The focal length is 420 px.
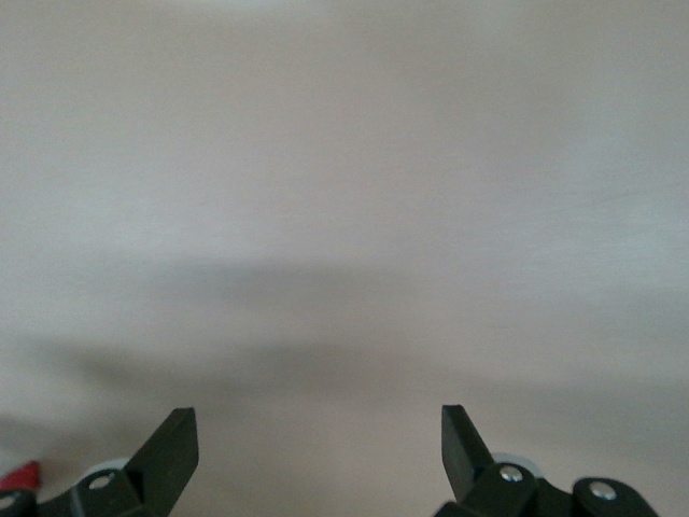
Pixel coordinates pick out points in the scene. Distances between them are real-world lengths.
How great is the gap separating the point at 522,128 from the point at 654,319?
0.491 ft

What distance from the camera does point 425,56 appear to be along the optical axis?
0.29 meters

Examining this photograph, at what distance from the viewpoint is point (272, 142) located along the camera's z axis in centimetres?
31.4

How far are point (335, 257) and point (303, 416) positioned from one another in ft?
0.39

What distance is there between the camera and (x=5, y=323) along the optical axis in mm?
362

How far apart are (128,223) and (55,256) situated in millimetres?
77

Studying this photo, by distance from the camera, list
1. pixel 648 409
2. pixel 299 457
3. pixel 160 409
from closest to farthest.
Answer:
pixel 648 409 → pixel 299 457 → pixel 160 409

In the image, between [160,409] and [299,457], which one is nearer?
[299,457]

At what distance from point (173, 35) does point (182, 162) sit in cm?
10.4

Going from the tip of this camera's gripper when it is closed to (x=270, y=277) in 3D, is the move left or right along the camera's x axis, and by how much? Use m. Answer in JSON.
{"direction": "left", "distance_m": 0.047}

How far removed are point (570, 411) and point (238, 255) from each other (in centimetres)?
25.7

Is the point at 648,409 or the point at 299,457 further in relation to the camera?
the point at 299,457

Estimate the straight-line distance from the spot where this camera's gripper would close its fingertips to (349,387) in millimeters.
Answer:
143

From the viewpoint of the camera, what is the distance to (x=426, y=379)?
29.2cm

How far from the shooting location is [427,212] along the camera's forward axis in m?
0.29

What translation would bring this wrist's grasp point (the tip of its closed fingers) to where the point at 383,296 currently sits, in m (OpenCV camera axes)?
(0.037, -0.034, 0.135)

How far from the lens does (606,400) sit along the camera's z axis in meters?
0.27

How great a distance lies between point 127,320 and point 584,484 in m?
0.34

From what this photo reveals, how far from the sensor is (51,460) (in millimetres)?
351

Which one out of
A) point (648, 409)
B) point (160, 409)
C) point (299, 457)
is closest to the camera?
point (648, 409)

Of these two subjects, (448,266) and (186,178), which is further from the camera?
(186,178)

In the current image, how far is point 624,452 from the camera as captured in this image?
0.874 ft

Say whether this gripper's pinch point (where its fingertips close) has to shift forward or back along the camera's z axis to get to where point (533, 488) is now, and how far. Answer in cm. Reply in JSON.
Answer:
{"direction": "back", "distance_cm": 6.6}

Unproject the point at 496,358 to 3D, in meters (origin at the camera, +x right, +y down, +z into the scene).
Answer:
(0.102, 0.067, 0.283)

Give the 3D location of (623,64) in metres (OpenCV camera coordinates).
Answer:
(0.180, -0.128, 0.269)

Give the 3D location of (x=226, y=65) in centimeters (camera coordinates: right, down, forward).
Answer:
(-9.4, -15.2, 32.2)

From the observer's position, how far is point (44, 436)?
35.3 centimetres
